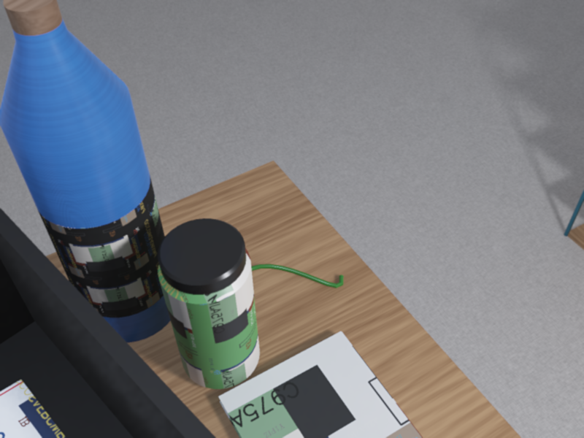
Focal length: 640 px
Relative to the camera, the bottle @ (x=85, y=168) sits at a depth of 0.429 m.
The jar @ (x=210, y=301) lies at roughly 0.452 m from the camera.
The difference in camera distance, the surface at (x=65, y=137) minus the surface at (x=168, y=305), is -0.068 m.
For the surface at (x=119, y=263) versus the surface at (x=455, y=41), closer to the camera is the surface at (x=119, y=263).
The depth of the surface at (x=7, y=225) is 0.451 m.
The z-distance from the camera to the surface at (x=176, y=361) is 0.567 m.
